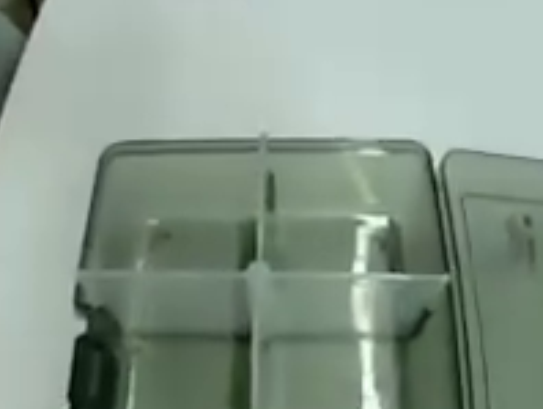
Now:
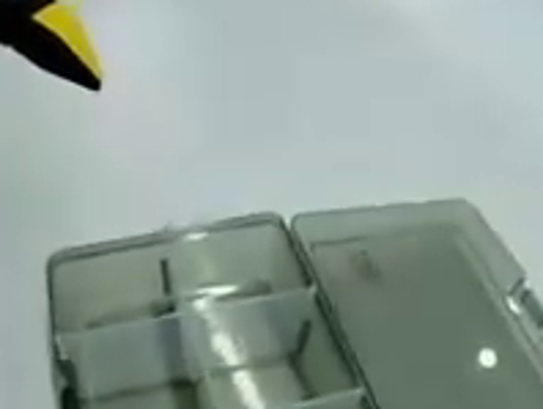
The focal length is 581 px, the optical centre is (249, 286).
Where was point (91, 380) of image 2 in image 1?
[135, 314]
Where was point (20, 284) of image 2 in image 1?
[90, 161]
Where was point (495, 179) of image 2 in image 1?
out of view
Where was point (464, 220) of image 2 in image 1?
out of view
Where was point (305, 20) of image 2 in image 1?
out of view
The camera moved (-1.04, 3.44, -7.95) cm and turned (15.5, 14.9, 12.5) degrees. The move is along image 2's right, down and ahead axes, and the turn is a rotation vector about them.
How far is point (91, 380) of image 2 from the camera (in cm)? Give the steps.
Match in image 1: (135, 314)
Lens distortion: small
With the camera's turn undone = (135, 314) rotated by (-15.5, -14.9, -12.5) degrees = (-17, 535)
Shift in y = 535 - 380 = 155 px
Pixels from centre = 535 - 286 = 249 px
Depth = (focal length * move down - pixels from centre * move ahead) / shift = (581 * 3.44 - 249 * (-7.95)) / 155 = (1998.64 - (-1979.55)) / 155 = 3978.19 / 155 = 25.7 cm
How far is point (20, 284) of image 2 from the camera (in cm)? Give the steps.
Match in image 1: (90, 161)
Lens distortion: too large to triangulate
Estimated depth ≈ 31.1 cm
